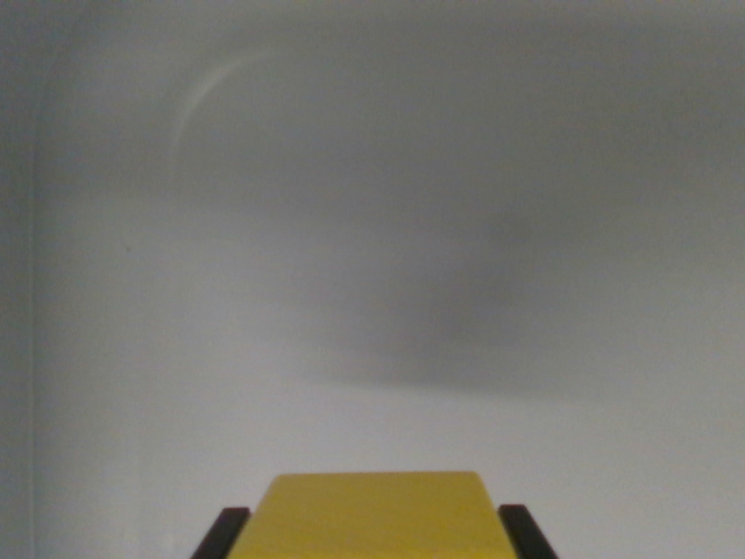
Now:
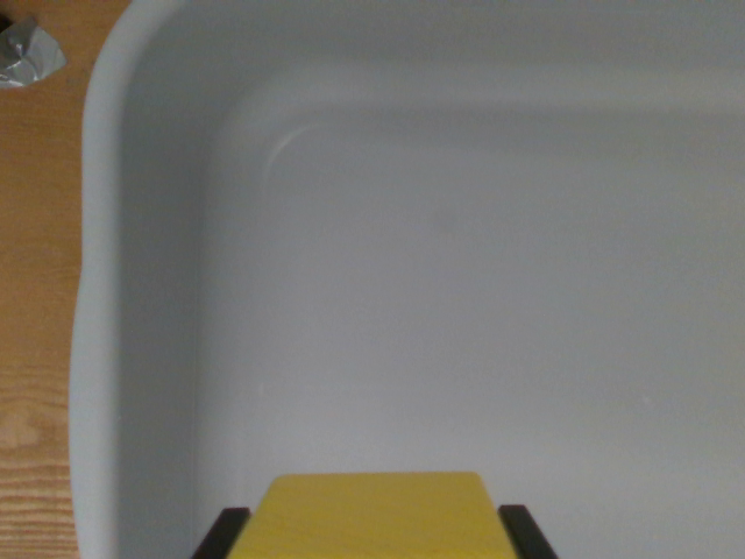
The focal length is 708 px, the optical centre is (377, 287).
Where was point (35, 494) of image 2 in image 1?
out of view
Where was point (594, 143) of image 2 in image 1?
out of view
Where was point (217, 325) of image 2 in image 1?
[80, 433]
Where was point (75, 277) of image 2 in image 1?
out of view
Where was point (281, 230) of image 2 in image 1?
[204, 251]
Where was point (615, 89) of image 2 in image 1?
out of view
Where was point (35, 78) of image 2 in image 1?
out of view
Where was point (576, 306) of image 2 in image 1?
out of view
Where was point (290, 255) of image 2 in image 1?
[222, 299]
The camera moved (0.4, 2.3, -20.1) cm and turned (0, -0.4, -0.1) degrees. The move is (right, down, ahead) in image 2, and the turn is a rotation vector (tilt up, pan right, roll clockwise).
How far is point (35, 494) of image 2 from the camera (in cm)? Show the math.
Match in image 1: out of view, so can't triangulate
Estimated depth: about 45.6 cm
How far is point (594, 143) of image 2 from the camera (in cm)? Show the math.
Match in image 1: out of view, so can't triangulate
Estimated depth: about 43.2 cm
